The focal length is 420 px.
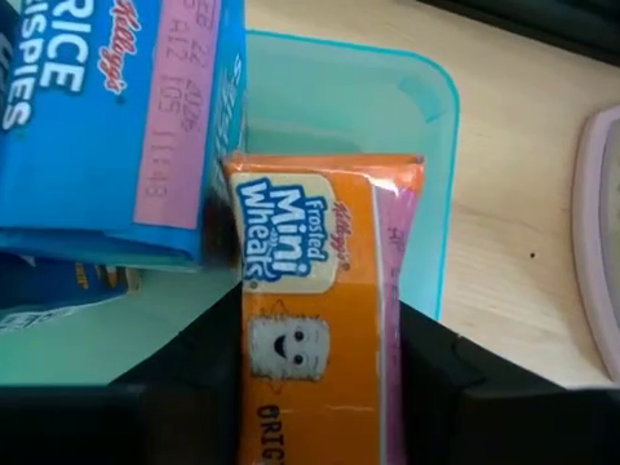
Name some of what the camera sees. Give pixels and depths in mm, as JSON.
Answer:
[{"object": "orange carton", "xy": [317, 349], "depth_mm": 72}, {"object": "green tray", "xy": [428, 103], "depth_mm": 218}]

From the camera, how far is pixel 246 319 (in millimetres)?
71

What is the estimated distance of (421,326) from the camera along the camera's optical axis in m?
0.081

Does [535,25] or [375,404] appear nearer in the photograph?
[375,404]

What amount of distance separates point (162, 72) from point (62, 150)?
0.021m

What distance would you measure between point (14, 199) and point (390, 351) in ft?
0.226

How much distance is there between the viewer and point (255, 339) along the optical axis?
2.79 inches

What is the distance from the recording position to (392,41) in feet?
0.715

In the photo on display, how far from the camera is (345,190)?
76 millimetres

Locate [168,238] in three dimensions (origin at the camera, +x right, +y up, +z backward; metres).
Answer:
(-0.024, -0.001, -0.070)

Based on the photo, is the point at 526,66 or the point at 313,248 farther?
the point at 526,66

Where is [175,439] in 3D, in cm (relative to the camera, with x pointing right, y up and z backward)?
(-1.4, -2.2, -4.2)

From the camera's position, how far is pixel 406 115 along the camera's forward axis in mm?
216

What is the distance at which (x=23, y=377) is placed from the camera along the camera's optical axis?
0.568 feet

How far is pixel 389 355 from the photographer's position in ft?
0.242

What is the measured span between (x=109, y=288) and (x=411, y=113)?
0.163 m
